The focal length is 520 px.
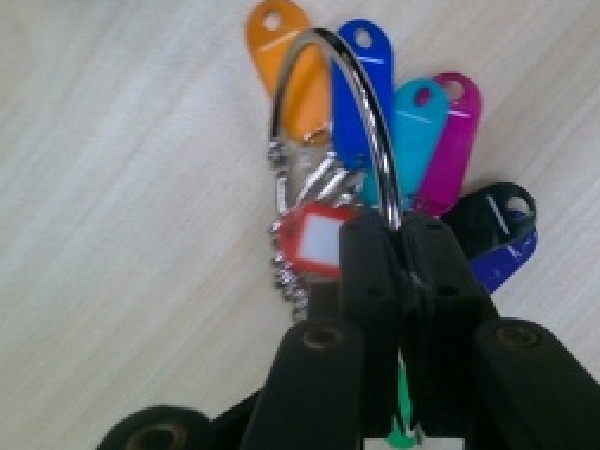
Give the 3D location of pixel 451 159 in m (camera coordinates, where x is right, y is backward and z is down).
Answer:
(0.051, -0.168, -0.022)

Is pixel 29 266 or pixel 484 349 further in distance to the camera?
pixel 29 266

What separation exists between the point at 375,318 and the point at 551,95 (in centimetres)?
13.3

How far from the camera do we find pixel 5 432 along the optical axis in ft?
0.654

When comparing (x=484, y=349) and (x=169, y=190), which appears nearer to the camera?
(x=484, y=349)

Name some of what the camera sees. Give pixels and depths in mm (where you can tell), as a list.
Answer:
- metal ring [378,140]
- red-framed tag [318,242]: 152 mm

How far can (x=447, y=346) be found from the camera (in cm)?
7.9

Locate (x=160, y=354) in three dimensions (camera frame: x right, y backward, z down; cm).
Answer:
(-5.0, -19.2, 4.7)

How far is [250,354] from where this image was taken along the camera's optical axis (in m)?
0.193

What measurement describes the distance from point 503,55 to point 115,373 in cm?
17.8

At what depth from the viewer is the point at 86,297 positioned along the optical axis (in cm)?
18.8

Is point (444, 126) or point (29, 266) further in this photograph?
point (29, 266)

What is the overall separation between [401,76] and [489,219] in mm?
56

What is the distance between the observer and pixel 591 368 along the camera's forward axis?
193 millimetres

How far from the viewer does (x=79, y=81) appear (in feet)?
0.564

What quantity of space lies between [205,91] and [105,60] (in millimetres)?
33

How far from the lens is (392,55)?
0.537 feet

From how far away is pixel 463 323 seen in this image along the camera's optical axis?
0.078 meters
